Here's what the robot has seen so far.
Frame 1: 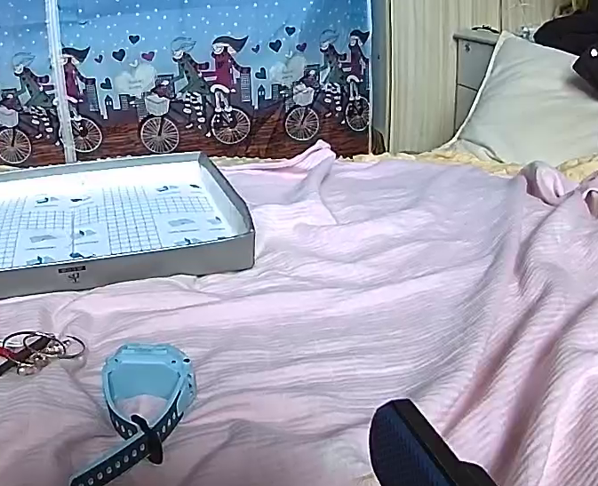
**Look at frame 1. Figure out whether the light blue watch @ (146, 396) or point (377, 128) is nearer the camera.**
The closer one is the light blue watch @ (146, 396).

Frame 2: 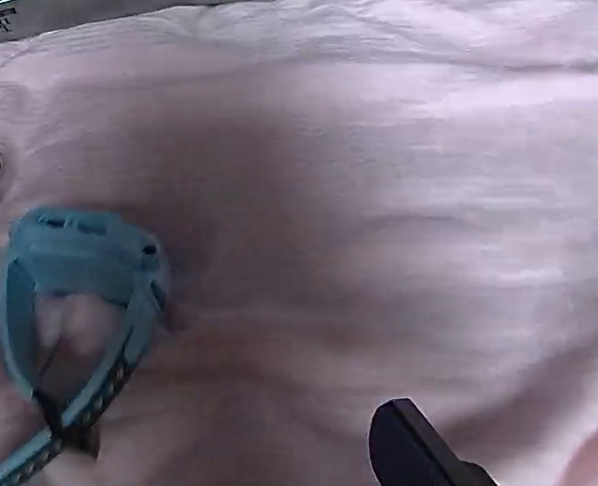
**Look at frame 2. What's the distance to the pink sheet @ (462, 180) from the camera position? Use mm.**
I'd estimate 207 millimeters.

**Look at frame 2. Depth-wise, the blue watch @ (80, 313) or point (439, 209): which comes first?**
It's the blue watch @ (80, 313).

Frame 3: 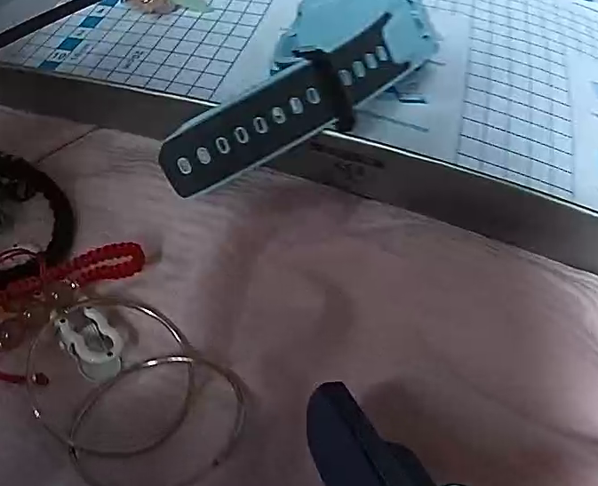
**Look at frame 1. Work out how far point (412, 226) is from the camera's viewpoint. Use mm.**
It's roughly 545 millimeters from the lens.

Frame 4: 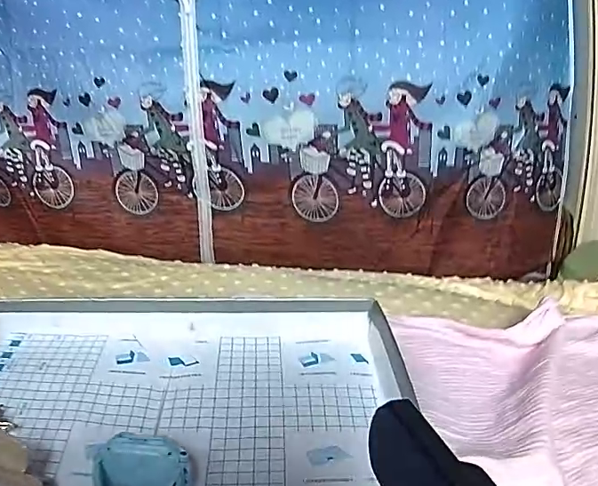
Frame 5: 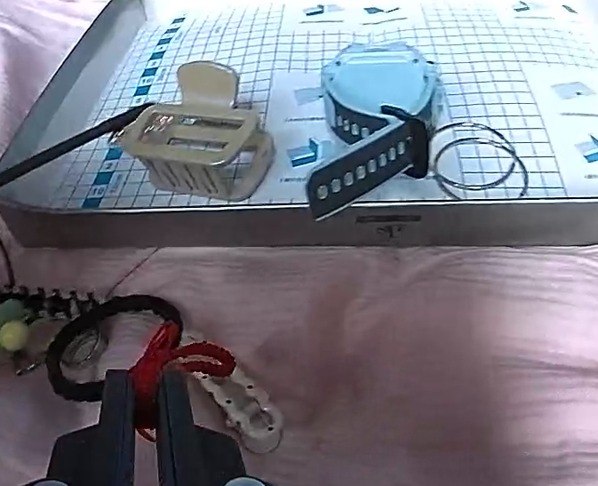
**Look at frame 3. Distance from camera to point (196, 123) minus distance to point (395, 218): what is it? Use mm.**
Something like -31 millimeters.

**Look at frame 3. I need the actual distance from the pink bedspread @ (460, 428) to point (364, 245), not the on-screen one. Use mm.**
The distance is about 60 millimeters.

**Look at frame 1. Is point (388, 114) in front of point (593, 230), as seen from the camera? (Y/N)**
N

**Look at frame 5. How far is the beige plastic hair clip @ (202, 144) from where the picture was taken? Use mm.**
About 240 millimeters from the camera.

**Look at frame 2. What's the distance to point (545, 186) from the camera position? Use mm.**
Maybe 207 millimeters.

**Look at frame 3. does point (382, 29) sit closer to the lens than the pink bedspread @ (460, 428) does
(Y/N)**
N

